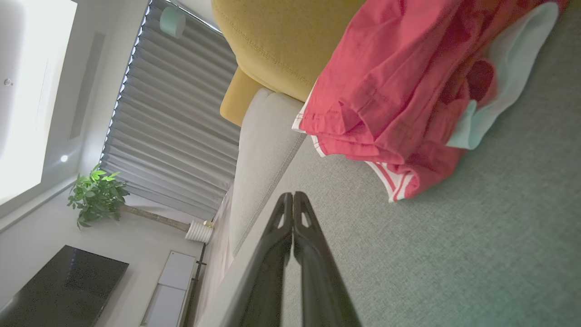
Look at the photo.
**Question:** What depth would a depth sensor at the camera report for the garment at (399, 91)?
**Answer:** 0.13 m.

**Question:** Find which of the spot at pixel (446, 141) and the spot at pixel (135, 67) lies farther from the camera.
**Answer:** I think the spot at pixel (135, 67).

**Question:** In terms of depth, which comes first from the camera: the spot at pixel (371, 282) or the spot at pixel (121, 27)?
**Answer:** The spot at pixel (371, 282) is the nearer one.

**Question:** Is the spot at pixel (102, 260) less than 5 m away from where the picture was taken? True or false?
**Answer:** true

